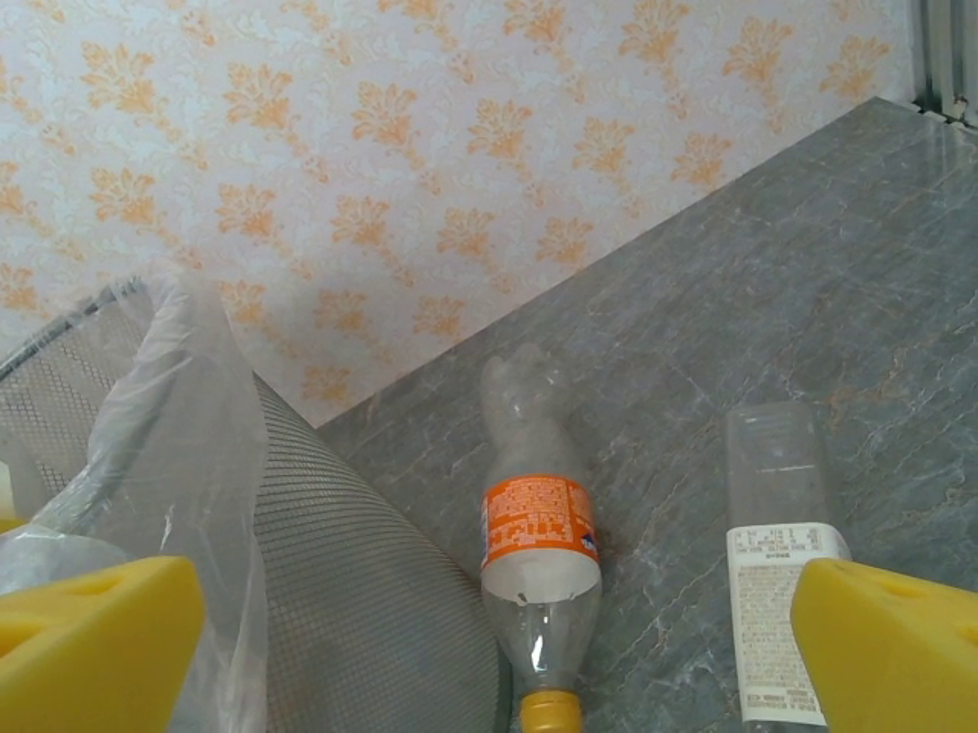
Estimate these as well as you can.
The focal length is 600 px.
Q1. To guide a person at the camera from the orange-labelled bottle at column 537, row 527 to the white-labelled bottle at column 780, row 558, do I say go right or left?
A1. right

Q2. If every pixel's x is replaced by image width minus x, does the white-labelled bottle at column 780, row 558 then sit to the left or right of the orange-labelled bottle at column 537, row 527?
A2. left

